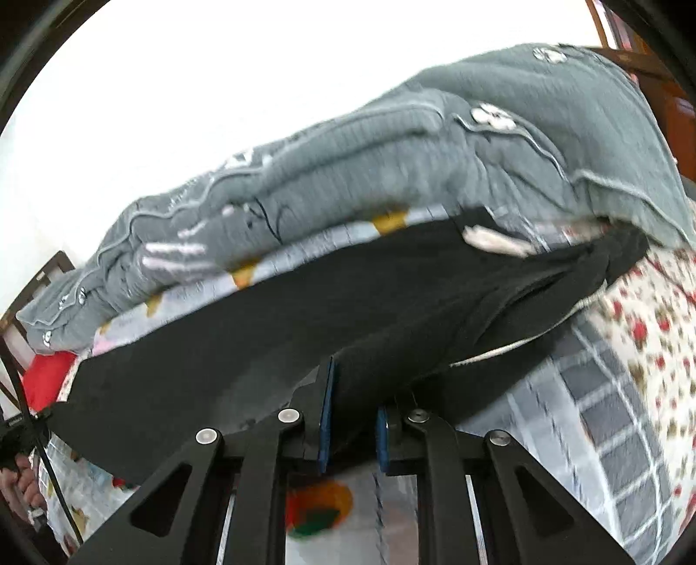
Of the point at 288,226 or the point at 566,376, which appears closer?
the point at 566,376

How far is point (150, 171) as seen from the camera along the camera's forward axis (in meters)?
0.57

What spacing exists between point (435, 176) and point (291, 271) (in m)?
0.23

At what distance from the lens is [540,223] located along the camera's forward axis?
283 mm

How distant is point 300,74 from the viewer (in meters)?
0.48

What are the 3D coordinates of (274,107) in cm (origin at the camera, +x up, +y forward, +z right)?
(46.8, 52.2, -19.5)

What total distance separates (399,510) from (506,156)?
401 millimetres

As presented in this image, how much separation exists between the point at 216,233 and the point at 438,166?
334 mm

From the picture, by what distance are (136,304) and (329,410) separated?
0.63 meters

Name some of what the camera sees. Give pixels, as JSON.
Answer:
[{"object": "floral sheet", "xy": [653, 326]}]

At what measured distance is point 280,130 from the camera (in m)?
0.56

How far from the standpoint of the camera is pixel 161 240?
39.6cm

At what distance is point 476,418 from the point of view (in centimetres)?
15.1

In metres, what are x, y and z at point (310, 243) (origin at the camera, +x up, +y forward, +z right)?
(0.081, 0.403, -0.065)

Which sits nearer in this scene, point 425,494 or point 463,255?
point 425,494

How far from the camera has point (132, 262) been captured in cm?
42.8

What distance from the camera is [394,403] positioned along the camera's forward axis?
89mm

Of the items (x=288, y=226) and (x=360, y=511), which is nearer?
(x=360, y=511)
